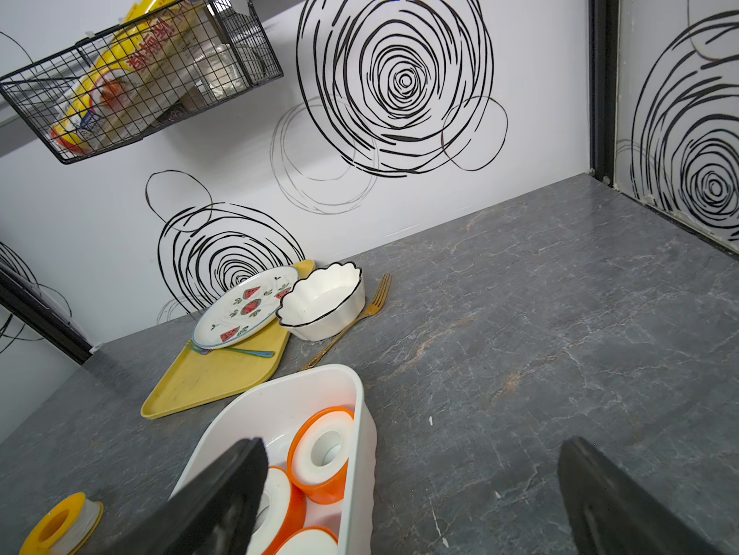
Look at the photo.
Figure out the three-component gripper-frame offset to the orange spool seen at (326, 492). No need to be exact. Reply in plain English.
7 cm left, 18 cm down and 9 cm forward from the fingertips.
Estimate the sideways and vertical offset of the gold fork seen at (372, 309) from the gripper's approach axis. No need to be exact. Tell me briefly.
Shift 6 cm left and 16 cm down.
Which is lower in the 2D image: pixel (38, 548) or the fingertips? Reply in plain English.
Pixel (38, 548) is lower in the 2D image.
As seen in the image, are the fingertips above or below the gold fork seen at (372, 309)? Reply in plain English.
The fingertips appear below the gold fork seen at (372, 309) in the image.
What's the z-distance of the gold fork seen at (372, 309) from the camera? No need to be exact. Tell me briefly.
Estimated at 47 cm.
